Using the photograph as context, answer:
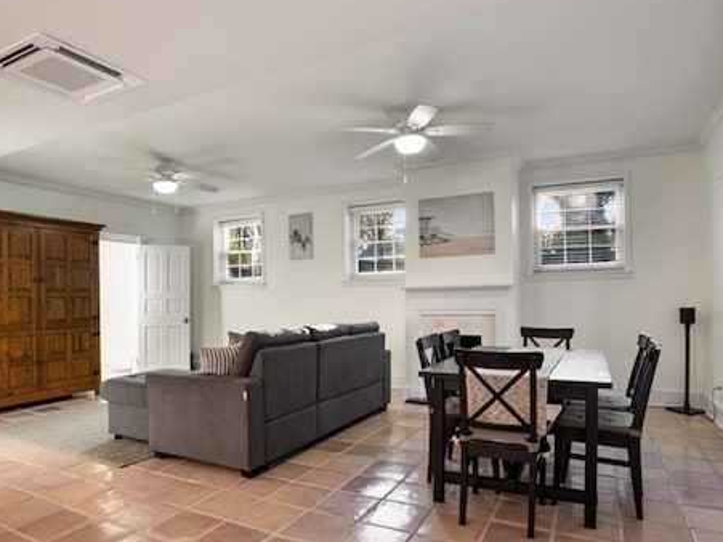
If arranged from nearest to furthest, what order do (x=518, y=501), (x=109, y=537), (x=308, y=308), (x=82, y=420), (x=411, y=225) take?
(x=109, y=537)
(x=518, y=501)
(x=82, y=420)
(x=411, y=225)
(x=308, y=308)

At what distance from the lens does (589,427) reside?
8.40 feet

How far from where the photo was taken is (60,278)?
5.77m

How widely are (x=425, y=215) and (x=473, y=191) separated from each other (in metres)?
0.61

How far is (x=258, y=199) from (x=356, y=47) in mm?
5055

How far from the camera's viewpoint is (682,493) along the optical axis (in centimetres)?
290

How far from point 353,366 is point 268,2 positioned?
3072 millimetres

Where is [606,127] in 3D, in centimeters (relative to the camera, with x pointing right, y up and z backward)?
(223, 130, -456)

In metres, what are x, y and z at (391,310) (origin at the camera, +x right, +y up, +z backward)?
(0.40, -0.53, -6.44)

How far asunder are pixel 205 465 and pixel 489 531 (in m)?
2.05

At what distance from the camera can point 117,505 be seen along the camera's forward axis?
276cm

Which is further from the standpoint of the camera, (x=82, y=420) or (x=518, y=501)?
(x=82, y=420)

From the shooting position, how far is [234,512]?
2676mm

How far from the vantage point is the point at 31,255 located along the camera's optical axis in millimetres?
5484

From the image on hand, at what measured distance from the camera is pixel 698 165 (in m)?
5.08

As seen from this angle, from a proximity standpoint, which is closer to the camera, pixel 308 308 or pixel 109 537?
pixel 109 537

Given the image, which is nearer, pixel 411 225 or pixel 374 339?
pixel 374 339

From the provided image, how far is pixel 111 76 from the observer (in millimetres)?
2805

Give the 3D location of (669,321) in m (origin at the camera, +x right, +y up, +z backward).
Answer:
(3.21, -0.54, -5.14)

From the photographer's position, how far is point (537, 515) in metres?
2.64

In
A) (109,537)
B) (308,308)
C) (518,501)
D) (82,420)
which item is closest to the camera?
(109,537)

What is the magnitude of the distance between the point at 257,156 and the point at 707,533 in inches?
189

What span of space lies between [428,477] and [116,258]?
7675mm
